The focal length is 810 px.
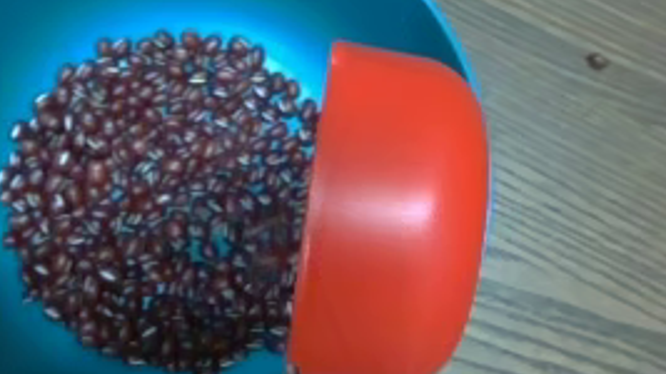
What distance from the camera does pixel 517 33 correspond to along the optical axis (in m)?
0.349

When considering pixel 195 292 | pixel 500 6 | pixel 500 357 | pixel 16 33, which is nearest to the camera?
pixel 16 33

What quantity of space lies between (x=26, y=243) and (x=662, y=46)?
0.907ft

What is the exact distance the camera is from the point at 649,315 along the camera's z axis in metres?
0.341

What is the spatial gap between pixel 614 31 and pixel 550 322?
0.131 metres

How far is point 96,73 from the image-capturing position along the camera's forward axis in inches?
10.74

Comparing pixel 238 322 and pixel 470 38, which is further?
pixel 470 38

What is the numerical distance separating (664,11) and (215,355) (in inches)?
9.79

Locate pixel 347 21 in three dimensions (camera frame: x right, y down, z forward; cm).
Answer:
(0.5, -5.4, 26.4)

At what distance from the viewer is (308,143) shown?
284 millimetres

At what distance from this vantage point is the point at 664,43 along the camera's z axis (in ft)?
1.181

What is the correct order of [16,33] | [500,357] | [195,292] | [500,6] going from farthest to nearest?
1. [500,6]
2. [500,357]
3. [195,292]
4. [16,33]

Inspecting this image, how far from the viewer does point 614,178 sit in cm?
34.7

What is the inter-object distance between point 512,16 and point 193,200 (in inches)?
6.54

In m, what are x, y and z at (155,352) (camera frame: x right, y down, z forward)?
(-0.058, 0.054, 0.265)

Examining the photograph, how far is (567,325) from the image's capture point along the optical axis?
13.16 inches

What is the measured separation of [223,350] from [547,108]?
6.81 inches

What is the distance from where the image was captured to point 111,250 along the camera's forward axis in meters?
0.265

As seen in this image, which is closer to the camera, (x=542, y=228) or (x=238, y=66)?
(x=238, y=66)

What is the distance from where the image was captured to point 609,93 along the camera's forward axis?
35.2cm

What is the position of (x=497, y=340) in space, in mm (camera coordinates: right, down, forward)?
(66, 62, 329)

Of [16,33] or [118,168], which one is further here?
[118,168]
